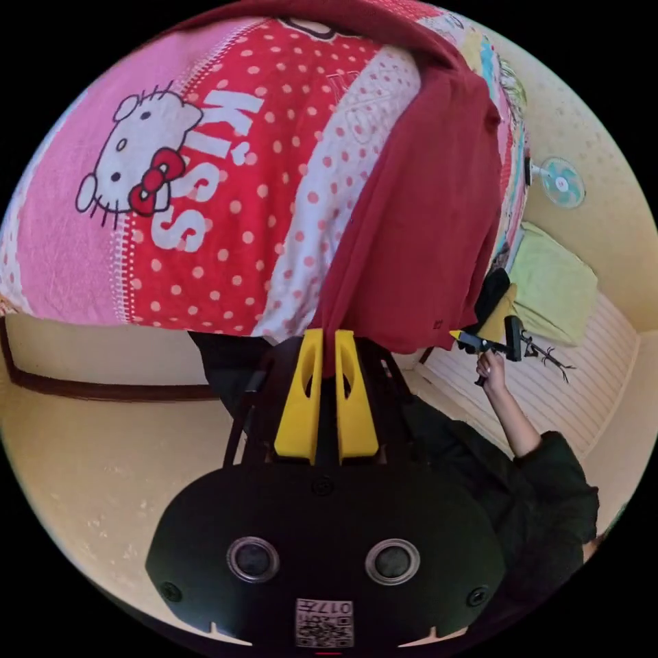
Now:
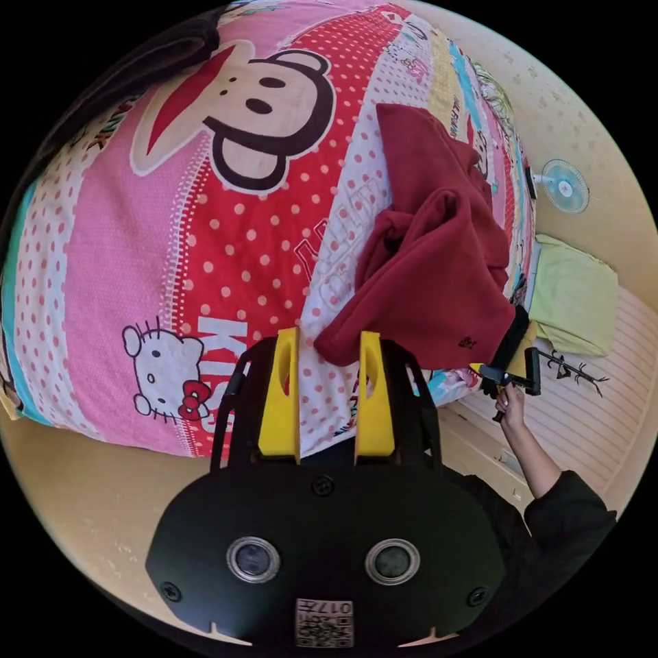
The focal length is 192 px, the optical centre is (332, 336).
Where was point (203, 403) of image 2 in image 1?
[170, 189]
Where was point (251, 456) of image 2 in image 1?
on the gripper
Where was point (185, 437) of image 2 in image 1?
[123, 266]
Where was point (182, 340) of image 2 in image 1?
[185, 107]
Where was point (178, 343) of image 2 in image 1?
[179, 109]
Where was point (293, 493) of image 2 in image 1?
on the gripper
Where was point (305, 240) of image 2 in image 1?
[339, 76]
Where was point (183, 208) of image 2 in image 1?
moved
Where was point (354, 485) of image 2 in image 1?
on the gripper
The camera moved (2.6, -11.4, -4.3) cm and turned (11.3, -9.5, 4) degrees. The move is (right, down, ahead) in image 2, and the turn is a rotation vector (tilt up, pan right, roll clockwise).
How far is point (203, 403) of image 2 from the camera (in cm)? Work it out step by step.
Same point in image 1: (170, 189)
Lens distortion: too large to triangulate
Depth by eye ≈ 13.2 cm
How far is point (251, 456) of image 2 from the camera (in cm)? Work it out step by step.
Same point in image 1: it moves with the camera, so can't triangulate
Depth by eye ≈ 5.7 cm
